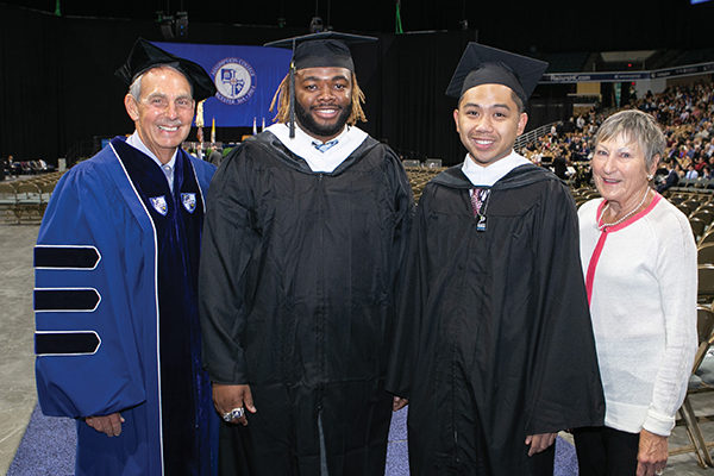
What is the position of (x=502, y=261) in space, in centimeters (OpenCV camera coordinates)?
(44, 7, 181)

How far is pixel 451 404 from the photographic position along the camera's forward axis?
1.90m

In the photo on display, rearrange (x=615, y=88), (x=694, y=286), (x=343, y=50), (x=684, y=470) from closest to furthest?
(x=694, y=286), (x=343, y=50), (x=684, y=470), (x=615, y=88)

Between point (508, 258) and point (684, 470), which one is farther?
point (684, 470)

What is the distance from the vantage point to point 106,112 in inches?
771

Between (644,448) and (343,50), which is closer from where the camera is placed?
(644,448)

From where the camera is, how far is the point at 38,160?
63.8ft

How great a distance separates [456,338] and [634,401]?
582 mm

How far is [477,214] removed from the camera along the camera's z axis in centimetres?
186

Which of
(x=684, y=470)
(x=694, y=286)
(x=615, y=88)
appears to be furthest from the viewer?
(x=615, y=88)

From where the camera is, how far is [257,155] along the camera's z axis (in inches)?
79.7

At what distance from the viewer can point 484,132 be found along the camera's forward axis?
1.85 m

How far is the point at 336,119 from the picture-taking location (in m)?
2.09

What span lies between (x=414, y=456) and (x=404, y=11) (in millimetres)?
22467

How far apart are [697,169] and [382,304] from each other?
14963 millimetres

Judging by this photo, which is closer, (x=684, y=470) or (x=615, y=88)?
(x=684, y=470)

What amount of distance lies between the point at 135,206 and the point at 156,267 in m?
0.21

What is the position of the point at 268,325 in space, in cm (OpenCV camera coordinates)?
(-30, 29, 201)

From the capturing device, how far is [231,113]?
66.4 feet

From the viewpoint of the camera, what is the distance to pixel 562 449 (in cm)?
311

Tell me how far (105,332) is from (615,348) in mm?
1622

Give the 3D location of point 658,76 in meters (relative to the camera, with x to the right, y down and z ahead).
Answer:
(14.04, -7.51, 27.89)

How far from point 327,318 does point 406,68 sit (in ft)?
68.3
